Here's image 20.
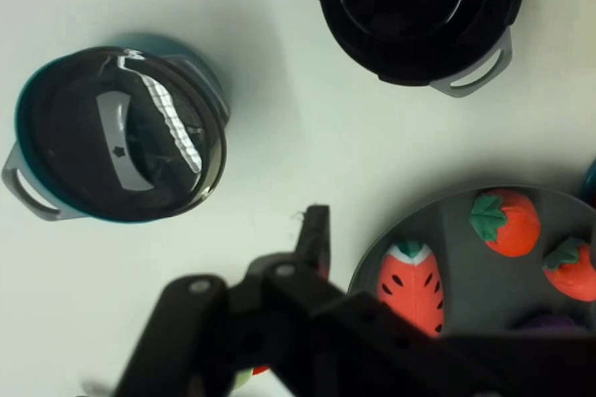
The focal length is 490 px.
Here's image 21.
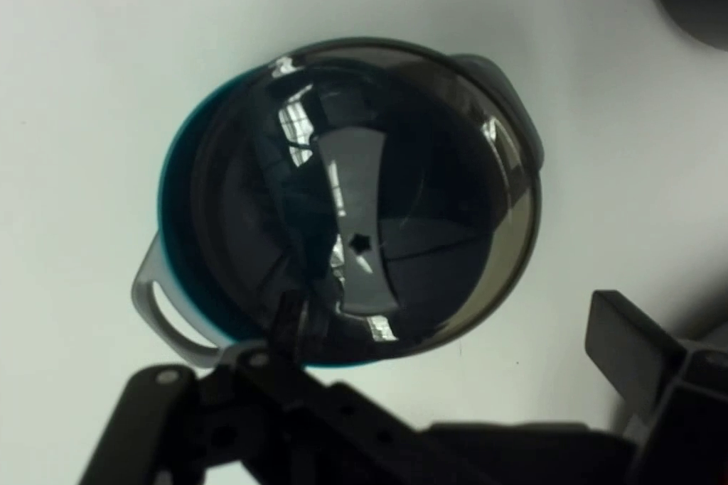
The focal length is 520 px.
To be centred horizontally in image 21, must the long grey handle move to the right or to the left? right
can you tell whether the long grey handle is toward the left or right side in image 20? right
